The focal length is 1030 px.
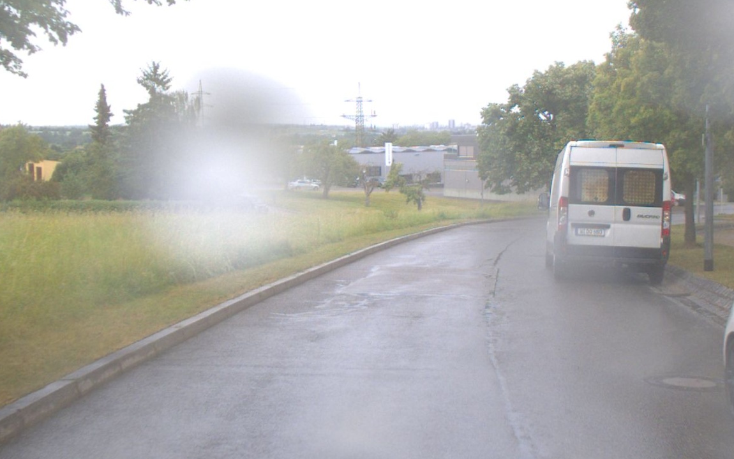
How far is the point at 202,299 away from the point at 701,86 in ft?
24.9

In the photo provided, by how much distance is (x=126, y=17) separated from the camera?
30.4 ft

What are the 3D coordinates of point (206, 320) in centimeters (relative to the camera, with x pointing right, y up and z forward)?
(-180, -97, 1157)

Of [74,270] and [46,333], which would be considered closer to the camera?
[46,333]

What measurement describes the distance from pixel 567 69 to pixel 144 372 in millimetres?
57745

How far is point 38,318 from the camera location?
10.3 m

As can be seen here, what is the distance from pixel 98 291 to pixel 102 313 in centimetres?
76

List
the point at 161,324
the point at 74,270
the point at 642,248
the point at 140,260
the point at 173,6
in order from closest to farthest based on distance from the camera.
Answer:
the point at 173,6
the point at 161,324
the point at 74,270
the point at 140,260
the point at 642,248

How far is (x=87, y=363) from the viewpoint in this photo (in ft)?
28.1

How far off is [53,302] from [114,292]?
1.31 meters

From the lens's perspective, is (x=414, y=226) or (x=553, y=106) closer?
(x=414, y=226)

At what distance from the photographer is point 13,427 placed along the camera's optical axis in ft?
21.1

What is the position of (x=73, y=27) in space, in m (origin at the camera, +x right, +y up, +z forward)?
(-2.63, 1.73, 9.17)

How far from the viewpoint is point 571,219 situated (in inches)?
743

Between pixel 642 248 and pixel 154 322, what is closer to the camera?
pixel 154 322

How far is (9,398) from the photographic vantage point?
279 inches

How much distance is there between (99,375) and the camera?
8155 millimetres

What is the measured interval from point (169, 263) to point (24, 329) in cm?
504

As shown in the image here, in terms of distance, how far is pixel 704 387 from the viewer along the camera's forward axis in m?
8.59

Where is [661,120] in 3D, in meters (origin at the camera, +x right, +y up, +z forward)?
(6.65, 2.34, 23.28)

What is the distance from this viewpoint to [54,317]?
1057 centimetres

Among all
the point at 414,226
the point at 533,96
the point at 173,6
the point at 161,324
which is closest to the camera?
the point at 173,6

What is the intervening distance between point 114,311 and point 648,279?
11.5 m
